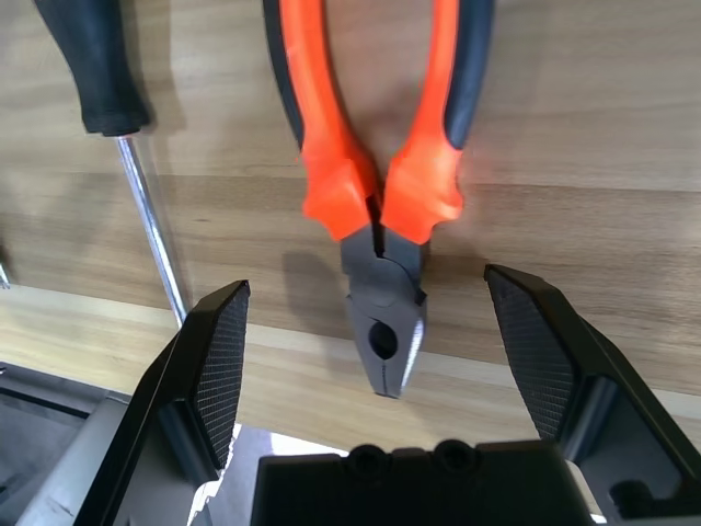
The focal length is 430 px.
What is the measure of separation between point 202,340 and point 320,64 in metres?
0.077

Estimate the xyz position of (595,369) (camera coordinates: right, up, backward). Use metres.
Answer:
(0.046, -0.020, -0.079)

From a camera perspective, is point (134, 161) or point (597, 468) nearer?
point (597, 468)

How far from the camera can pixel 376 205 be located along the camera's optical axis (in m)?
0.129

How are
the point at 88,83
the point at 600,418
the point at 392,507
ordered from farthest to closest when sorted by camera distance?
the point at 88,83 > the point at 600,418 > the point at 392,507

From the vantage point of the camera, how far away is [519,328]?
0.352 feet

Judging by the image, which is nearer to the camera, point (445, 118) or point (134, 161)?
point (445, 118)

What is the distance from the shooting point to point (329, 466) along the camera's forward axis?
2.48 inches

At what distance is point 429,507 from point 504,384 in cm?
10.5

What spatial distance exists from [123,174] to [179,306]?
58mm

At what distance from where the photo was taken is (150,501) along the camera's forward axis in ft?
0.229

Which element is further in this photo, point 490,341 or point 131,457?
point 490,341

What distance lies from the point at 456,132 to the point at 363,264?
1.89 inches

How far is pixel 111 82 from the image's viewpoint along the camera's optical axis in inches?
5.46

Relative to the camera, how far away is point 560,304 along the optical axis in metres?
0.097

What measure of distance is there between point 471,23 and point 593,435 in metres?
0.089

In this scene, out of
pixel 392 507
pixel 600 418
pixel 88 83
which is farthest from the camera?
pixel 88 83

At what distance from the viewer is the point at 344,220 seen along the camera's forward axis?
0.128 m

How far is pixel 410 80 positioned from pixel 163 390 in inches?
4.01

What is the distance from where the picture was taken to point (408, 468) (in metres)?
0.062

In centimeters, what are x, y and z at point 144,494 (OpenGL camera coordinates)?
(-3.2, -3.7, -6.8)

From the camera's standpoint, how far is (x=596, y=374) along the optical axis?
0.255 feet

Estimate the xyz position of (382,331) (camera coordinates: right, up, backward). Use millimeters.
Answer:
(12, -23, -143)
